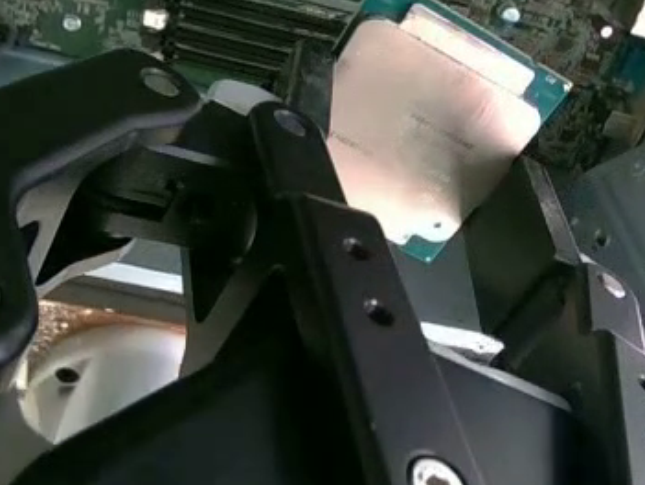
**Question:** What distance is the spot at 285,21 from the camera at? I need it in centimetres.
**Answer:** About 32 centimetres from the camera.

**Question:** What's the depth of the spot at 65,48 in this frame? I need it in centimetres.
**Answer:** Roughly 34 centimetres from the viewpoint.

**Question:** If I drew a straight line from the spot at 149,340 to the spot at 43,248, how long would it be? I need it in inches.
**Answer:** Around 14 inches.

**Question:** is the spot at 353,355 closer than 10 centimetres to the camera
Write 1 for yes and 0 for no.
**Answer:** 1

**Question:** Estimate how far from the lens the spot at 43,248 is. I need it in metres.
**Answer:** The spot at 43,248 sits about 0.09 metres away.

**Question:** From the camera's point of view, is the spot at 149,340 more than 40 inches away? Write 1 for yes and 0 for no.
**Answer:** 0

